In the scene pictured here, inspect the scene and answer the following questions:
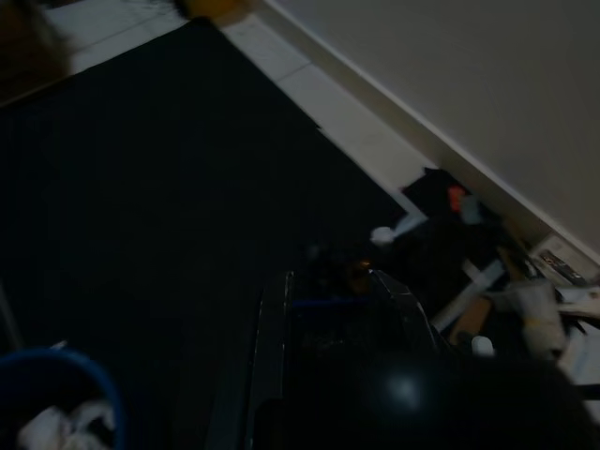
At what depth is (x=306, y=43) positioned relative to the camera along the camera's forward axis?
110.5 centimetres

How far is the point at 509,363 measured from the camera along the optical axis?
79 mm

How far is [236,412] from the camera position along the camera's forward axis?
2.76 inches

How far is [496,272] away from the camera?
0.807m

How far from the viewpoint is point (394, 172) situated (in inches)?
37.64

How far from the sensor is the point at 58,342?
78.5 centimetres

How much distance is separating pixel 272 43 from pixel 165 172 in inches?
21.49

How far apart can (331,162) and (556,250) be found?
0.533m

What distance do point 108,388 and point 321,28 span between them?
0.972 meters

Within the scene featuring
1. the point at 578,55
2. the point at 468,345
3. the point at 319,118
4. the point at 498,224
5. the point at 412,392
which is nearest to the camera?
the point at 412,392

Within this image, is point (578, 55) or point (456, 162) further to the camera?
point (456, 162)

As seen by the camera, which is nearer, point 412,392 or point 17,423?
point 412,392

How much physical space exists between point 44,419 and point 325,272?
528mm

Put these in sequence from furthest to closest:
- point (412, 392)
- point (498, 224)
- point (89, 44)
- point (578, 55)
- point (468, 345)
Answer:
point (89, 44)
point (498, 224)
point (468, 345)
point (578, 55)
point (412, 392)

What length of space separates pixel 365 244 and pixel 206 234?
36.7cm

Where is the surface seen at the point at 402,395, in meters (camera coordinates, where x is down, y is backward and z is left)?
(0.031, -0.068, -0.018)

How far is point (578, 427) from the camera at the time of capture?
0.209ft

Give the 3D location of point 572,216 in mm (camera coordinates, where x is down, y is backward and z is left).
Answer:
(-19, -725, -516)

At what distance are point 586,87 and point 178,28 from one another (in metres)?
1.151

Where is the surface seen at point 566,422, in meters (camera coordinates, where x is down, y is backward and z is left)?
(0.033, -0.064, -0.044)

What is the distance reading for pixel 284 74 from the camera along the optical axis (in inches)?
44.43

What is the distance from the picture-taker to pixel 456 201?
2.934 feet

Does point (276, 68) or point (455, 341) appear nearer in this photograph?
point (455, 341)
